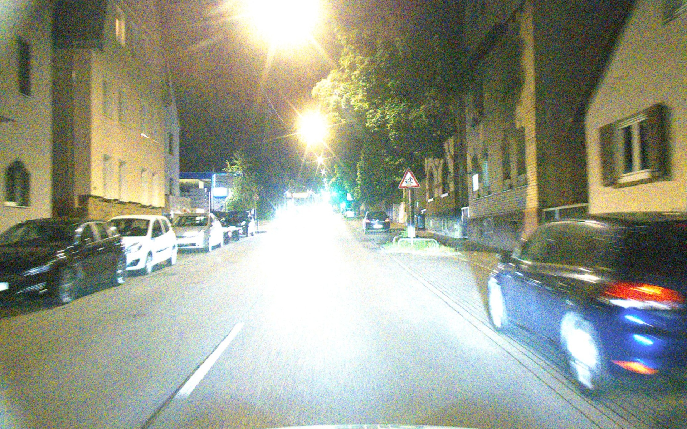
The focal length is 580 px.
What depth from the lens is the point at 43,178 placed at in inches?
677

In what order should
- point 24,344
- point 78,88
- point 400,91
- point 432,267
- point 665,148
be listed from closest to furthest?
point 24,344, point 665,148, point 432,267, point 400,91, point 78,88

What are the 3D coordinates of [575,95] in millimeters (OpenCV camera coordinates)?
(6454, -3130, 16478)

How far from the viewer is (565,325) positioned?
5401 mm

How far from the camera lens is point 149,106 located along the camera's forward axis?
27.6 m

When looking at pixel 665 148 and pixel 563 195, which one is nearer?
pixel 665 148

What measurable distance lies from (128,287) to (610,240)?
418 inches

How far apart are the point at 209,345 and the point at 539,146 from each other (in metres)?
13.0

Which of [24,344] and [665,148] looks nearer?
[24,344]

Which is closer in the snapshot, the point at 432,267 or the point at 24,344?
the point at 24,344

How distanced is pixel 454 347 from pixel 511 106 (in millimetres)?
14295

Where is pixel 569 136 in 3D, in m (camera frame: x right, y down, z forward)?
(6.48, -2.09, 17.01)

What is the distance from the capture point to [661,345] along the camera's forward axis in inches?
165

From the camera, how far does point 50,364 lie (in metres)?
6.20

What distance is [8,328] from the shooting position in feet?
27.8

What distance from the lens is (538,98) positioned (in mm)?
17075

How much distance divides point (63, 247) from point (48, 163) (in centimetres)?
1100

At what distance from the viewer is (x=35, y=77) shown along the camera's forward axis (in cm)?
1694

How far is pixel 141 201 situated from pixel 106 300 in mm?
16247

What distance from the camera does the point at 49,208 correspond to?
2029 cm

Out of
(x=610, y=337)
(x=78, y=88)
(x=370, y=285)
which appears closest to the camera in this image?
(x=610, y=337)

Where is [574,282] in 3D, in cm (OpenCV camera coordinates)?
(203, 62, 521)

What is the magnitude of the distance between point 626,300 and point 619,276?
20 centimetres
